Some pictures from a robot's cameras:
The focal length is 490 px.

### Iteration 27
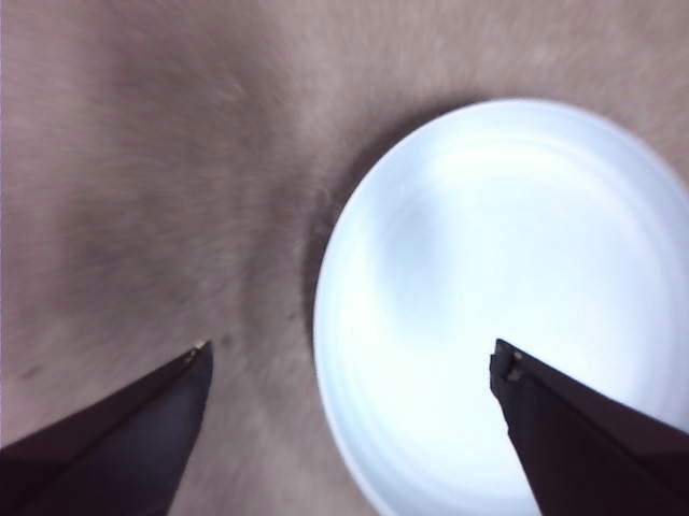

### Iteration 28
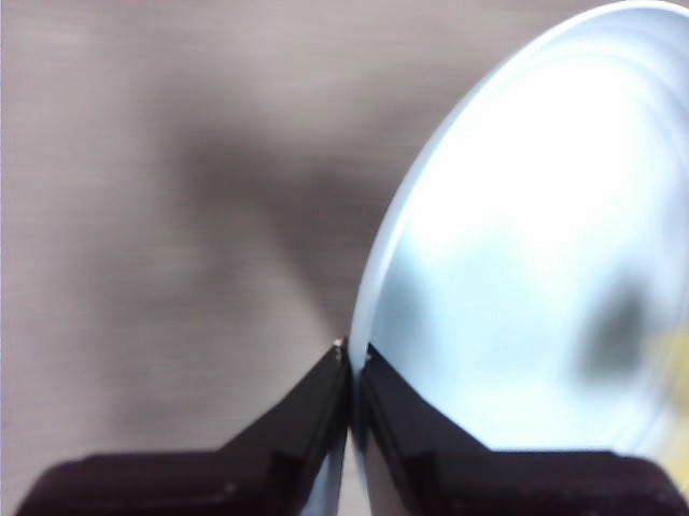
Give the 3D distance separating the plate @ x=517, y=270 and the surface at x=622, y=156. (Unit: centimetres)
6.1 cm
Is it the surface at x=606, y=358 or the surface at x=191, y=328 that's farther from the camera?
the surface at x=191, y=328
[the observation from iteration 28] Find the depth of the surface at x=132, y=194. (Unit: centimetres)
27.9 cm
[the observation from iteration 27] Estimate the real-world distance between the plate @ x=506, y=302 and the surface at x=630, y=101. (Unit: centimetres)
13.7 cm
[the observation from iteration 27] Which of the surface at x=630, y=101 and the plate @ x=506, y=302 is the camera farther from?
the surface at x=630, y=101
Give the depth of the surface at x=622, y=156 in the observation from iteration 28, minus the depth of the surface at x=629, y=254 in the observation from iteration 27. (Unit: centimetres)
-6.6 cm
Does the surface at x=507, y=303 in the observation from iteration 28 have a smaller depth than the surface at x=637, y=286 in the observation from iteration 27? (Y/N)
Y
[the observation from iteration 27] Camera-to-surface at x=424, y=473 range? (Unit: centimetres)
20.8 cm
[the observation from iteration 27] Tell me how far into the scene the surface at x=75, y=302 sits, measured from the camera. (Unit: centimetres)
19.9 cm
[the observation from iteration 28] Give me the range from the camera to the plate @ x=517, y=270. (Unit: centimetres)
17.1 cm
